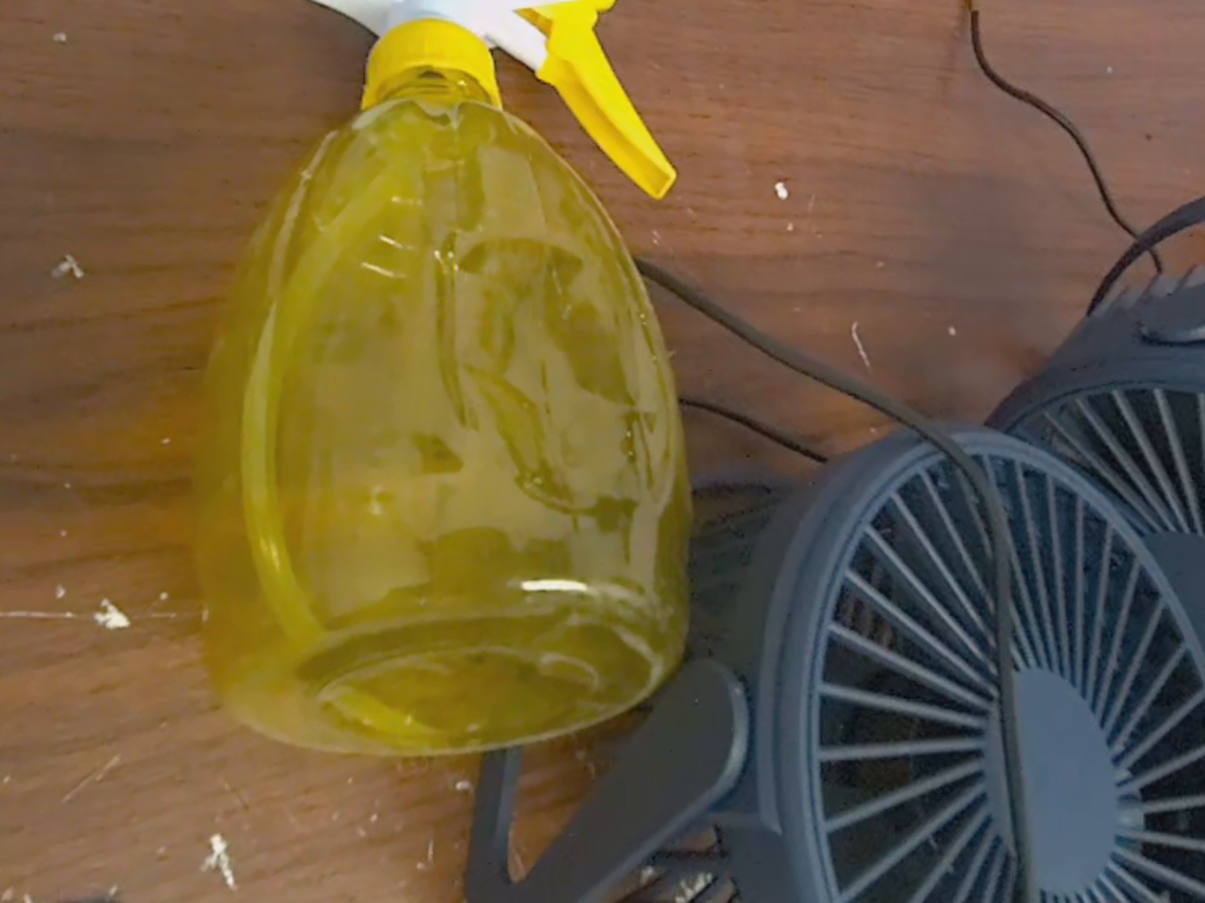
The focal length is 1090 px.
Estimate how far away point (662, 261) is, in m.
0.31
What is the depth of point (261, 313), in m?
0.18
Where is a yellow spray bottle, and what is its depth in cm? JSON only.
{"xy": [441, 454], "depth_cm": 16.9}
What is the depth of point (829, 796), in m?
0.18
